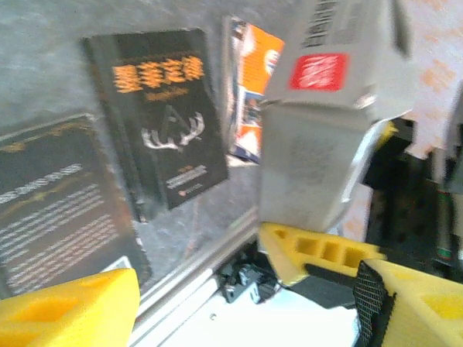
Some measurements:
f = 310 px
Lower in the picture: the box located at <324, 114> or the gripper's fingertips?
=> The gripper's fingertips.
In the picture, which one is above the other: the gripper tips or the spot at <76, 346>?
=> The gripper tips.
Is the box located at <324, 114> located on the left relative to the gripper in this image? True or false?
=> False
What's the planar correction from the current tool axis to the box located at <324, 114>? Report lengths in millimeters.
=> 22mm to the right, 46mm up.
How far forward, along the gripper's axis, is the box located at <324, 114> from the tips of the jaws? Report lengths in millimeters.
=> Roughly 17mm.
